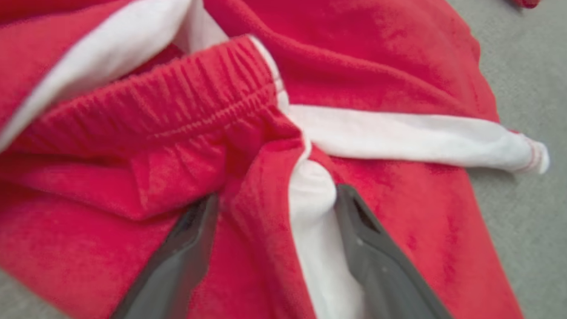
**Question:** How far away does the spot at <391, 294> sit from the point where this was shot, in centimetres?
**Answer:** 6.6 centimetres.

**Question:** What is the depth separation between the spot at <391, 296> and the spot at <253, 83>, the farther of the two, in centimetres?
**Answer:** I'd say 2.1 centimetres.

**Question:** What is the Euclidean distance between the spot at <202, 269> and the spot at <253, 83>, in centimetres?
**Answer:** That's roughly 5.5 centimetres.

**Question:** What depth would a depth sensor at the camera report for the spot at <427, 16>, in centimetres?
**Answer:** Estimated at 13.2 centimetres.

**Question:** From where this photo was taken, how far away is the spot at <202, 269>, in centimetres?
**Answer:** Roughly 8.1 centimetres from the viewpoint.

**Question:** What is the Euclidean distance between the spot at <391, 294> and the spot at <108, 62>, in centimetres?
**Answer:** Approximately 9.4 centimetres.

